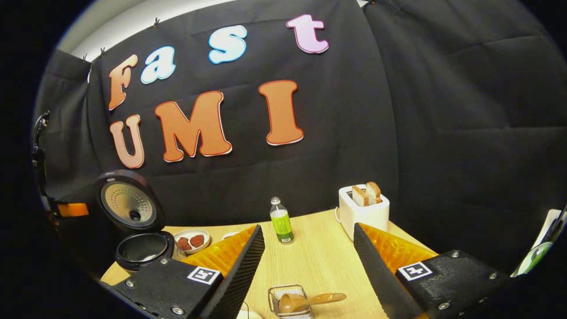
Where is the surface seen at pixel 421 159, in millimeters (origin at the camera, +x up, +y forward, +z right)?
(-16, 680, 622)

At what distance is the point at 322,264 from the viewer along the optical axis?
0.454m

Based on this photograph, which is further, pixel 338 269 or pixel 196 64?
pixel 196 64

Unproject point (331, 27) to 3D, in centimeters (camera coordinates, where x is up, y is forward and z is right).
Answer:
(78.4, 72.1, 22.9)

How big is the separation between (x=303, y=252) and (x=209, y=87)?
2.748 feet

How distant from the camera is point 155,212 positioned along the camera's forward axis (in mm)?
458

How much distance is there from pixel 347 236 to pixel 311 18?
1.137m

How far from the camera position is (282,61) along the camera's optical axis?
0.748 metres

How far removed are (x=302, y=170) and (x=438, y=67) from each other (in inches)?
31.26

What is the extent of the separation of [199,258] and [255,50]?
90.2 cm

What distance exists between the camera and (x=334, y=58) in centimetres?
75.7

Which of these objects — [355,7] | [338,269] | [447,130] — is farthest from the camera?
[355,7]

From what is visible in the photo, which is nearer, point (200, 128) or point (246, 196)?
point (200, 128)

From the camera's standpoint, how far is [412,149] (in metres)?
0.725

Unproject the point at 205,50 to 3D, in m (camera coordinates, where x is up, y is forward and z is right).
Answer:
(0.576, 0.698, -0.398)

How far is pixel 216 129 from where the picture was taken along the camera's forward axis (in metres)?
0.783

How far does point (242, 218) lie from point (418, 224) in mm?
893

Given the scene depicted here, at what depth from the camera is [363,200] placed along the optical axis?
48.6 cm

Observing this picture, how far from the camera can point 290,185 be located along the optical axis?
0.858 metres

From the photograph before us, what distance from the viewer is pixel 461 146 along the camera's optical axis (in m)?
0.456

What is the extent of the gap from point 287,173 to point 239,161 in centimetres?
22.5

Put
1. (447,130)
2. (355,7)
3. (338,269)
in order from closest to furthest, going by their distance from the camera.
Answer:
(338,269) → (447,130) → (355,7)
